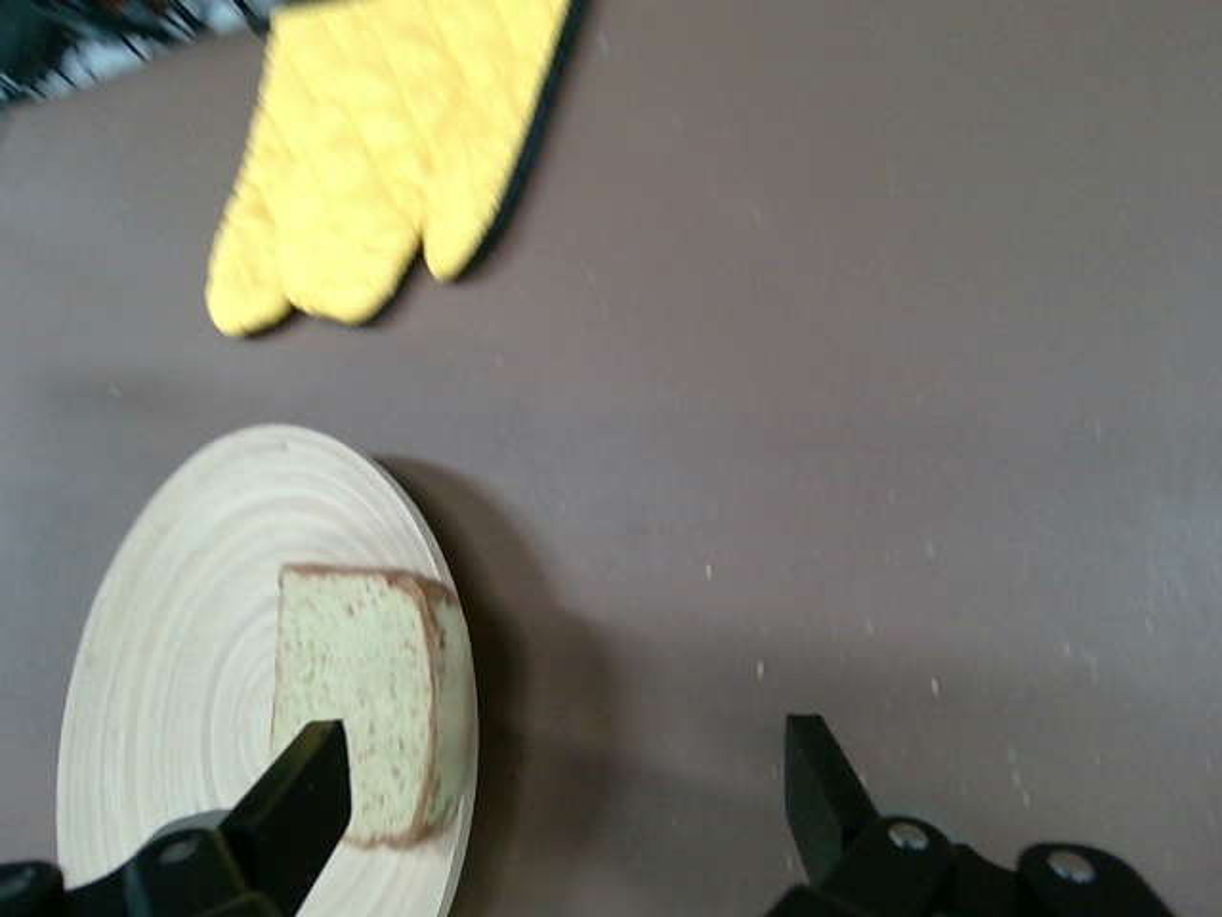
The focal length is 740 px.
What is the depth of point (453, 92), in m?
0.41
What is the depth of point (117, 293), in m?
0.60
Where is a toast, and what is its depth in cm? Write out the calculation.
Pixel: (363, 698)
Opposite edges: (370, 847), (379, 570)
Apparent size = √((379 − 370)² + (847 − 570)²) = 277 px
Real size ≈ 10.8 cm
Distance = focal length × real size ÷ apparent size = 740 × 10.8 ÷ 277 = 28.9 cm
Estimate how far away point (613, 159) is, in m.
0.36
